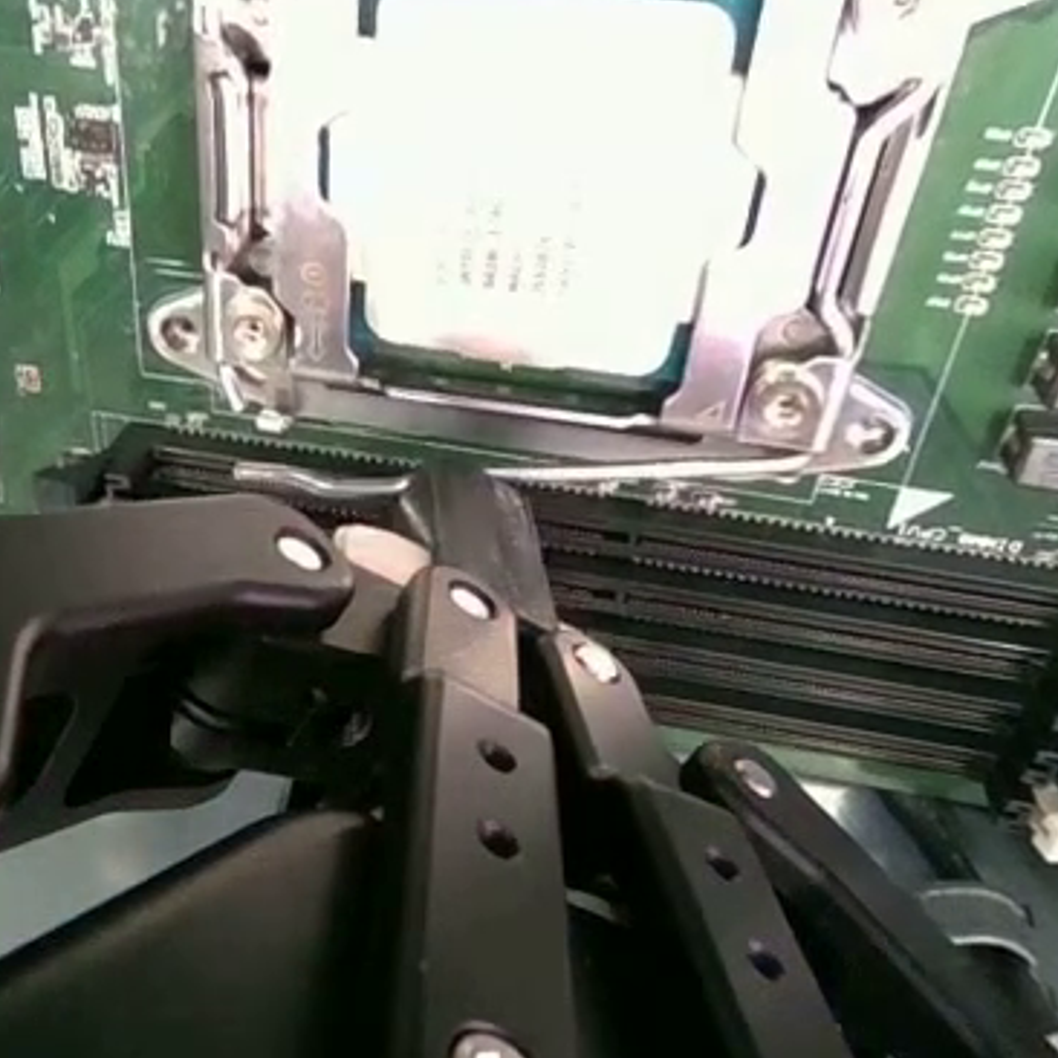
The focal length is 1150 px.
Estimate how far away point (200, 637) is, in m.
0.11
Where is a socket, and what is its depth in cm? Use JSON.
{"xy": [226, 186], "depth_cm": 14.3}
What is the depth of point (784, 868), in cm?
11.2
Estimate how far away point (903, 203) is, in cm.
12.9
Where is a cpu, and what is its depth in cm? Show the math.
Location: (542, 186)
Endpoints: (336, 143), (745, 202)
Size in pixels = sqrt((745 - 336)^2 + (202 - 143)^2) = 413 px
Physical size ≈ 4.8 cm
Depth = focal length * physical size / size in pixels = 1150 * 4.8 / 413 = 13.4 cm
